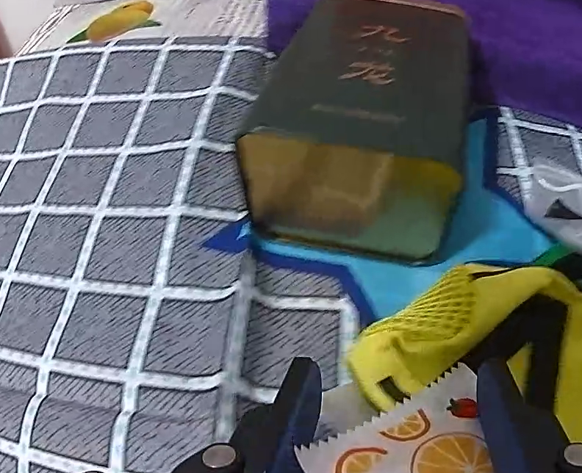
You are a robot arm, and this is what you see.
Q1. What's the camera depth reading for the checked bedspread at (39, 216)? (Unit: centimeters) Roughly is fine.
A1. 21 cm

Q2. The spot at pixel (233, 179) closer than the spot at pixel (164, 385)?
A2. No

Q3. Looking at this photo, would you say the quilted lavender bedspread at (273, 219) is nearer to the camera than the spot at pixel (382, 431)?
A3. No quilted lavender bedspread in view

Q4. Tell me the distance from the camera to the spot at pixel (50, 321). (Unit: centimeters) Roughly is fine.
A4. 17 cm

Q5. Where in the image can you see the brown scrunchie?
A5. Not in frame

